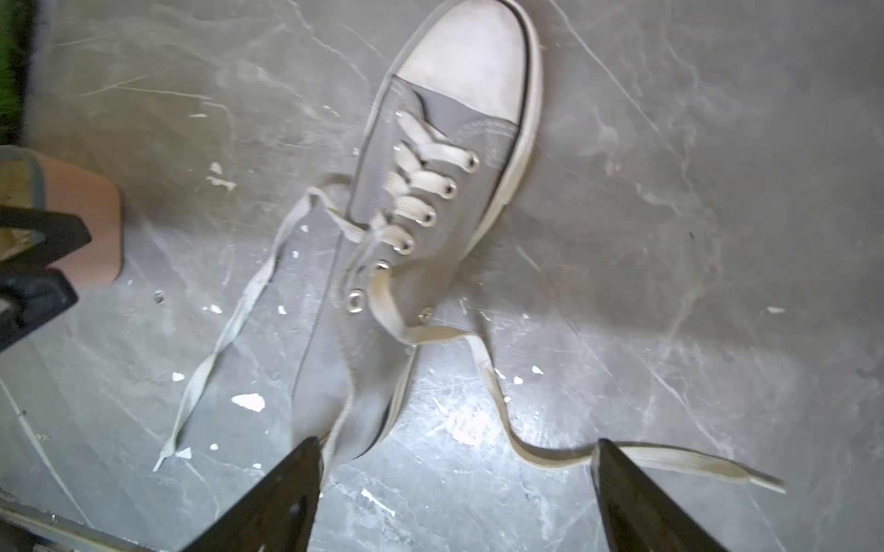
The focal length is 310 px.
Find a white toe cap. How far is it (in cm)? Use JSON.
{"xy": [464, 60], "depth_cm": 14.9}
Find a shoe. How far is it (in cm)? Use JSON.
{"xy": [456, 112], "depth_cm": 15.0}
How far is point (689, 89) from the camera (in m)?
0.171
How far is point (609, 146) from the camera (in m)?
0.179
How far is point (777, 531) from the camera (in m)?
0.170
